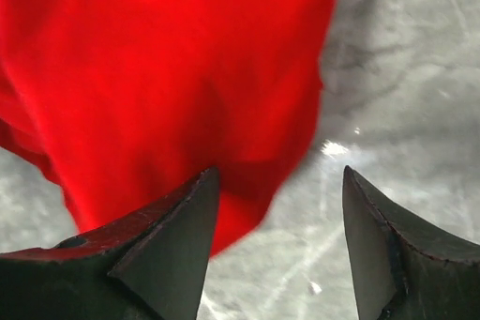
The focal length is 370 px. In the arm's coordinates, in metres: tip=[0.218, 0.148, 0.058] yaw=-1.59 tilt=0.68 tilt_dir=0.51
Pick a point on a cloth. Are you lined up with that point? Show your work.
Cloth: at (155, 37)
Going straight down, the gripper lands at: (309, 151)
Error right in the picture ~ -0.053 m
Error up in the picture ~ 0.055 m
Picture right, in the arm's axes = (cos(yaw), sin(yaw)) = (cos(-1.59), sin(-1.59)) = (-0.019, -1.000)
Picture up, in the arm's axes = (-sin(yaw), cos(yaw)) = (1.000, -0.019)
Move = error right * picture right + error up * picture up = -0.053 * (-0.019, -1.000) + 0.055 * (1.000, -0.019) = (0.056, 0.052) m
Goal = tip + move = (0.218, 0.148) + (0.056, 0.052) = (0.274, 0.200) m
Length of the move = sqrt(0.056**2 + 0.052**2) = 0.076 m
Lined up (within 0.02 m)? 0.076 >= 0.02, so no
